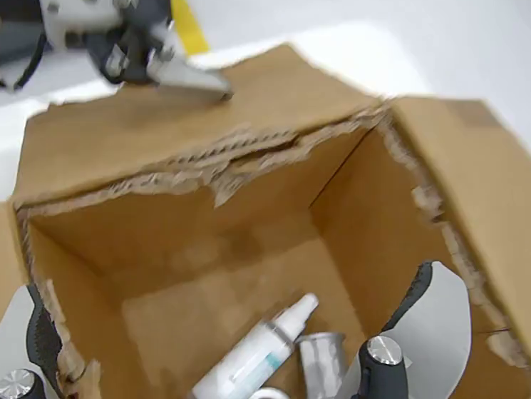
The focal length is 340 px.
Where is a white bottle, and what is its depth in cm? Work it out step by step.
Location: (255, 358)
Edge pixels: (243, 339), (275, 371)
Size in pixels = √((275 - 243)² + (371 - 339)²) = 45 px
Real size ≈ 3.7 cm
Distance = focal length · real size / size in pixels = 340 · 3.7 / 45 = 28.0 cm
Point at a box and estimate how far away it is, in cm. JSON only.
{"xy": [163, 223], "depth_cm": 25.5}
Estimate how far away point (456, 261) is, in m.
0.197
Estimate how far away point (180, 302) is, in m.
0.324
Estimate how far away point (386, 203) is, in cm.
24.1
